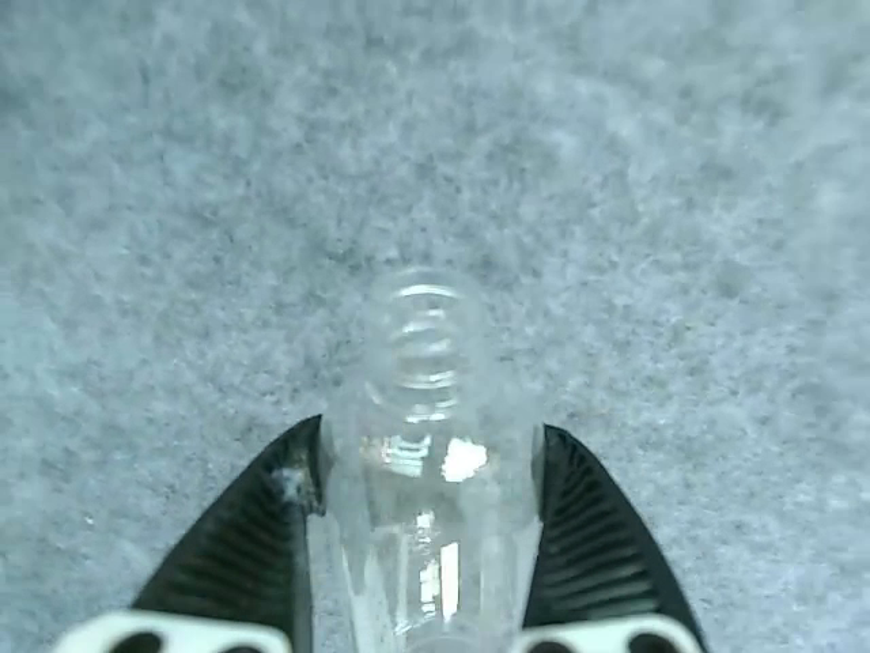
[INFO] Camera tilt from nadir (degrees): 29
